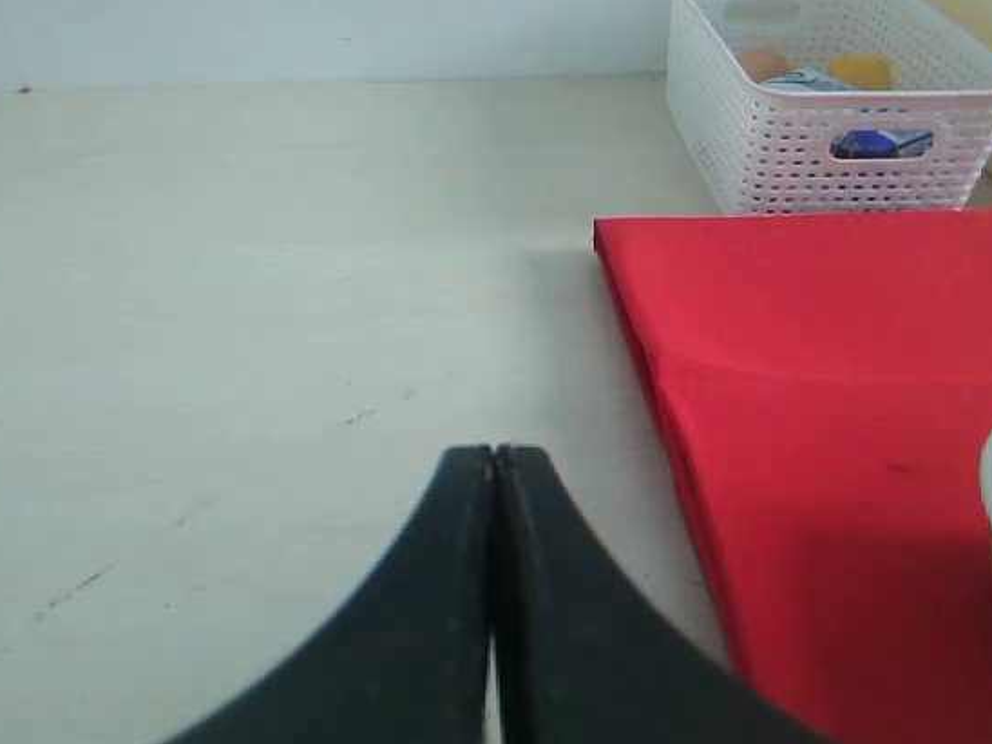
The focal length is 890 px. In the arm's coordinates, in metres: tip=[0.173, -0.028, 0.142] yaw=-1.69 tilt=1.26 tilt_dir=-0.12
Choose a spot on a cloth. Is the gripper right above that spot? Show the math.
Cloth: at (822, 350)
Spot straight below the gripper: below the image
Error right in the image ≈ 0.147 m
Error up in the image ≈ 0.218 m
Image right, in the arm's axes = (cos(yaw), sin(yaw)) = (cos(-1.69), sin(-1.69)) = (-0.119, -0.993)
Image up, in the arm's axes = (-sin(yaw), cos(yaw)) = (0.993, -0.119)
Move = error right * image right + error up * image up = 0.147 * (-0.119, -0.993) + 0.218 * (0.993, -0.119) = (0.199, -0.172) m
Target = tip + move = (0.173, -0.028) + (0.199, -0.172) = (0.372, -0.200) m
Length of the move = sqrt(0.199^2 + (-0.172)^2) = 0.263 m
Lined up (within 0.02 m)? 0.263 >= 0.02, so no
